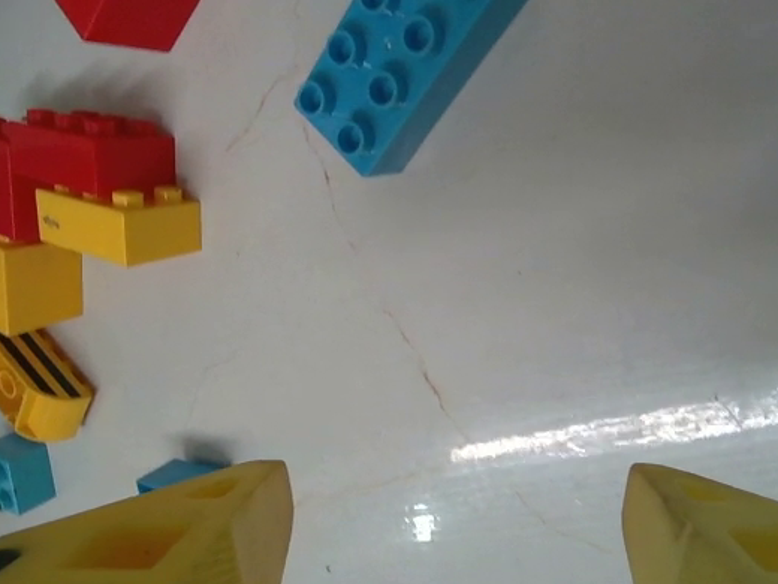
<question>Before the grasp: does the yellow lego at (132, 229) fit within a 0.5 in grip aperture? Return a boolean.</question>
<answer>False</answer>
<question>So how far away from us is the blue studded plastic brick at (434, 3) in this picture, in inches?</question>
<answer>Roughly 5.5 in.</answer>
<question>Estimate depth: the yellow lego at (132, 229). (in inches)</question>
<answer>Roughly 7.7 in.</answer>
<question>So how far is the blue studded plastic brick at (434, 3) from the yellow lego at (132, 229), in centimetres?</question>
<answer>Roughly 12.6 cm.</answer>
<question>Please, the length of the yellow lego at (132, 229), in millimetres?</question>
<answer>Roughly 56 mm.</answer>
